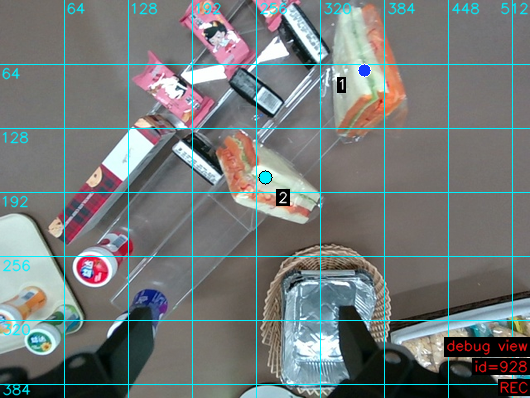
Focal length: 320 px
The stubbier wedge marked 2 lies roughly 19 centimeters from the fingertips.
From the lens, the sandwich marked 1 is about 32 centimeters away.
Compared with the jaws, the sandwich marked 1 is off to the right.
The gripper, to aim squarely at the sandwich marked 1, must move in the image up.
